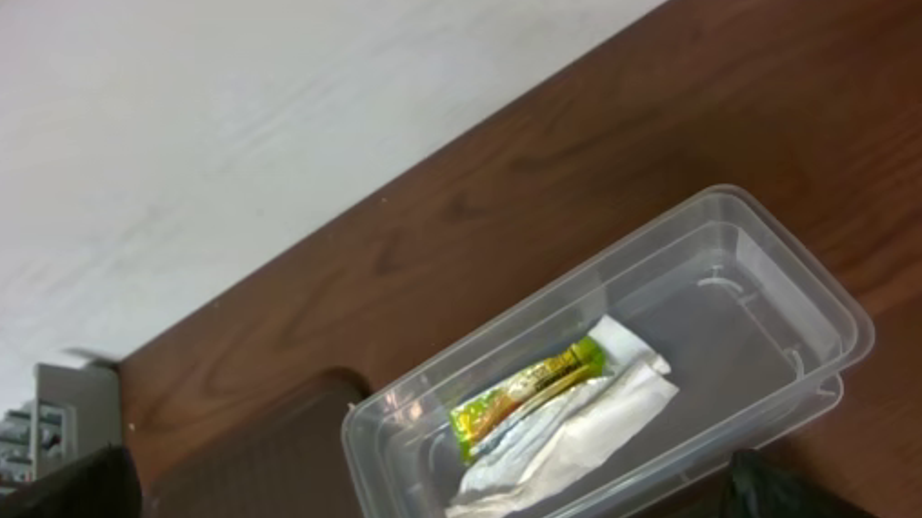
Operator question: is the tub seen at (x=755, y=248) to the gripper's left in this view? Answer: no
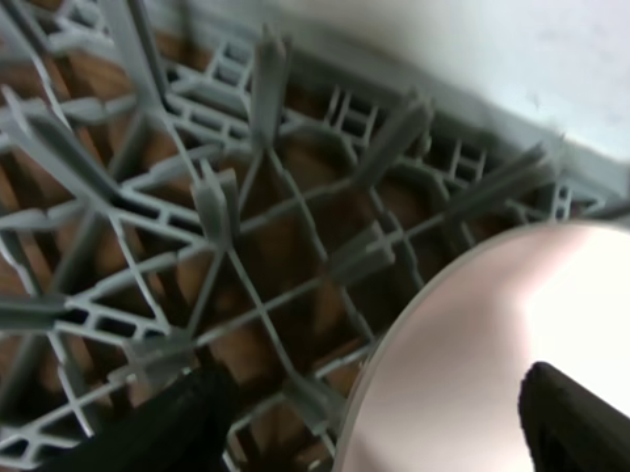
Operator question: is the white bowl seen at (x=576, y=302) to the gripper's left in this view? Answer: no
